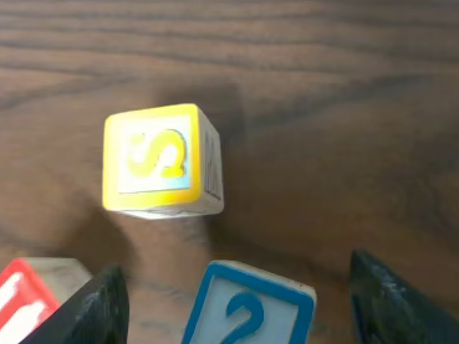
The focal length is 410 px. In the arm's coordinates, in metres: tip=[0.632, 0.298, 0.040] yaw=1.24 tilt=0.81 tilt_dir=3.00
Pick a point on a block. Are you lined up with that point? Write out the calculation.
Block: at (245, 335)
Going straight down, the gripper lands at: (232, 294)
Gap right in the picture ≈ 0.003 m
Gap up in the picture ≈ -0.011 m
Picture right, in the arm's axes = (cos(yaw), sin(yaw)) = (cos(1.24), sin(1.24)) = (0.325, 0.946)
Picture up, in the arm's axes = (-sin(yaw), cos(yaw)) = (-0.946, 0.325)
Move = gap right × picture right + gap up × picture up = 0.003 × (0.325, 0.946) + (-0.011) × (-0.946, 0.325) = (0.011, -0.001) m
New position = tip + move = (0.632, 0.298) + (0.011, -0.001) = (0.643, 0.297) m
Length of the move = √(0.011² + (-0.001)²) = 0.011 m
Lined up (within 0.02 m)? 0.011 < 0.02, so yes
